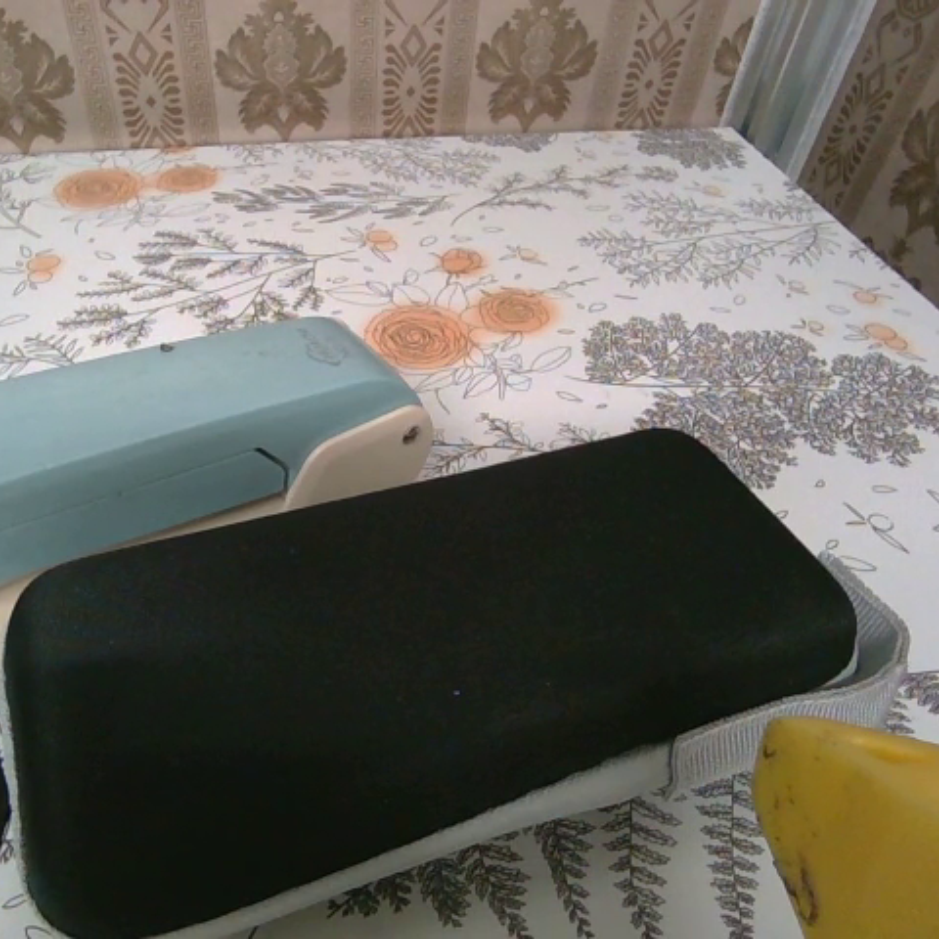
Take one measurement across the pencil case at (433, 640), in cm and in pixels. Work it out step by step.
True span ≈ 7.2 cm
Endpoints: (397, 490), (481, 840)
Apparent span = √((481 - 397)² + (840 - 490)²) = 360 px
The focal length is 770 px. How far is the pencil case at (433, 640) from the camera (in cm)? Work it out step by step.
Depth = focal length × true span / apparent span = 770 × 7.2 / 360 = 15.4 cm
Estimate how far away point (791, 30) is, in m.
0.409
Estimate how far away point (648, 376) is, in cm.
27.1
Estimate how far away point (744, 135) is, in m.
0.442
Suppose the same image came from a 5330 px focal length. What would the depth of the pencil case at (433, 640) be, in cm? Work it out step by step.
Depth = focal length × true span / apparent span = 5330 × 7.2 / 360 = 106.6 cm
